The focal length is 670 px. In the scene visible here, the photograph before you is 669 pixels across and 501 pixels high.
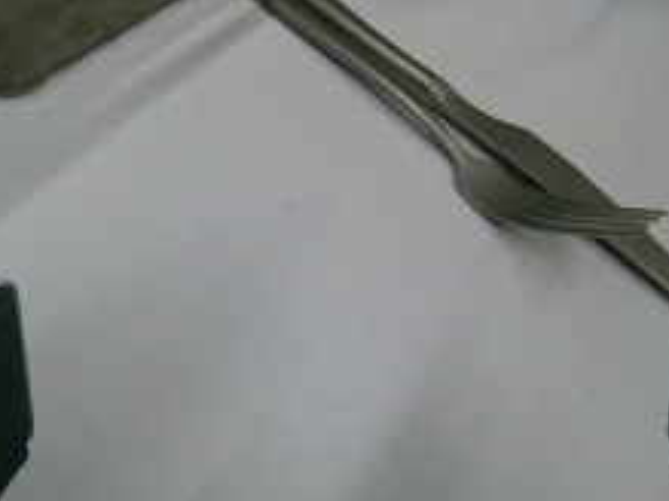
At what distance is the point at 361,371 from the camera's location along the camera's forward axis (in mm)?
167

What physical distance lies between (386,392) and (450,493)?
0.091 ft

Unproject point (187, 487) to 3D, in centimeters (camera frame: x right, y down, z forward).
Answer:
(-3.2, 5.1, 13.9)

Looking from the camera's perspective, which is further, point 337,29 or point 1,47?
point 337,29

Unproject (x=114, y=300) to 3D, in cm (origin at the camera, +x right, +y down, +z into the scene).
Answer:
(-5.6, 1.3, 16.6)

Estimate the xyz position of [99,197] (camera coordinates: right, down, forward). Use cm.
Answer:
(-6.8, -1.5, 18.8)

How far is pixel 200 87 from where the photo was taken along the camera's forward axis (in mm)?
229

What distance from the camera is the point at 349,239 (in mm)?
196

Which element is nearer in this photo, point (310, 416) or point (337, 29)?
point (310, 416)

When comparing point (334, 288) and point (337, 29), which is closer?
point (334, 288)

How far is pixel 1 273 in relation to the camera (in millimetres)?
165

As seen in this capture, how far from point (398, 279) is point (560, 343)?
47mm

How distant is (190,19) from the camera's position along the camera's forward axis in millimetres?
255

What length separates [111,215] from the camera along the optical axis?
184mm

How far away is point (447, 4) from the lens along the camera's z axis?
30.1 cm

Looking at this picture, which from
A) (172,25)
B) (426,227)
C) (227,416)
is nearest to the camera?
(227,416)

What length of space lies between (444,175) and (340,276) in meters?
0.060

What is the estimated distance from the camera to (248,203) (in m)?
0.198

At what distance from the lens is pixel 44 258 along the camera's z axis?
170mm

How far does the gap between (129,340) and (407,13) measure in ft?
0.645

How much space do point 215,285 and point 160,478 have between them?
54mm

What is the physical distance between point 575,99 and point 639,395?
5.27 inches

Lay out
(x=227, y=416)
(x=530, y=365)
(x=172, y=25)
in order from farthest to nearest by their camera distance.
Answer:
(x=172, y=25), (x=530, y=365), (x=227, y=416)
